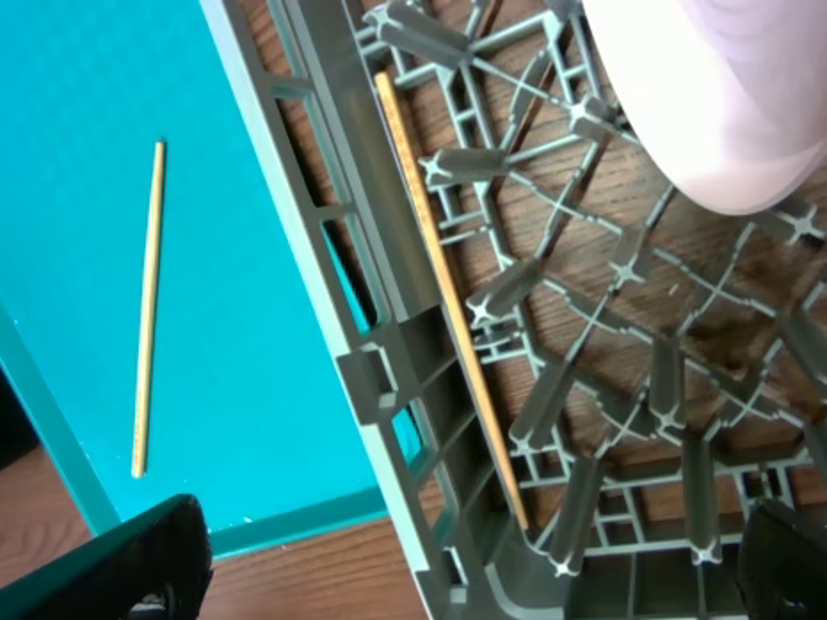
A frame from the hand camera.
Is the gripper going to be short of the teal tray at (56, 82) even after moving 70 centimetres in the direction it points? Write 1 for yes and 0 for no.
0
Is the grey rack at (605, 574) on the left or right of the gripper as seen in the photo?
right
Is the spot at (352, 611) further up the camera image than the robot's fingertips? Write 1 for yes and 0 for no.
0
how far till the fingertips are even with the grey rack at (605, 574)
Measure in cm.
around 14.0 centimetres
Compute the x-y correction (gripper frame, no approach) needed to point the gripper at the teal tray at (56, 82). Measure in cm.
left by 26.1 centimetres, then up by 5.7 centimetres
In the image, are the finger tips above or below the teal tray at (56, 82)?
below
